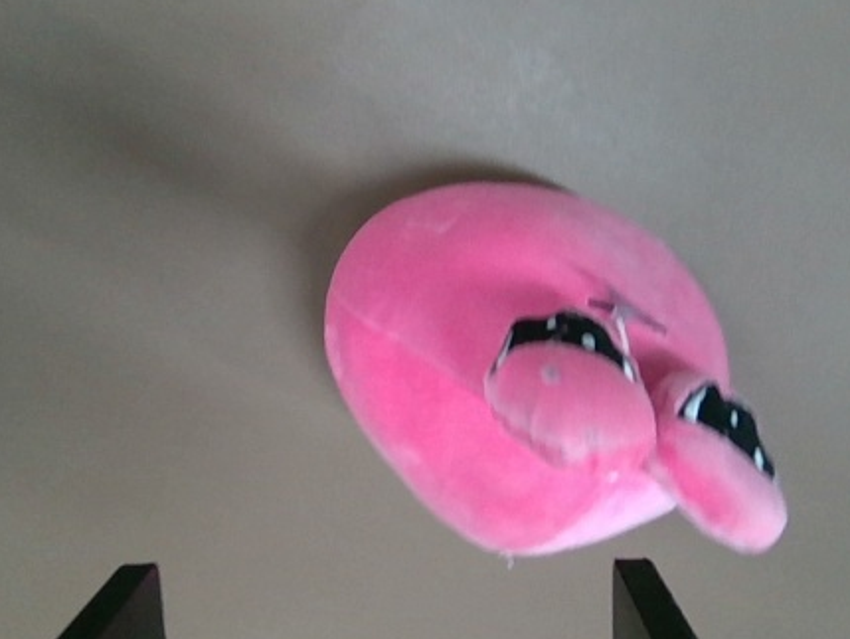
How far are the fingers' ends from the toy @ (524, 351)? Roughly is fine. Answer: 3 inches.
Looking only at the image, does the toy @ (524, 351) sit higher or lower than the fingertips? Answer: Higher.
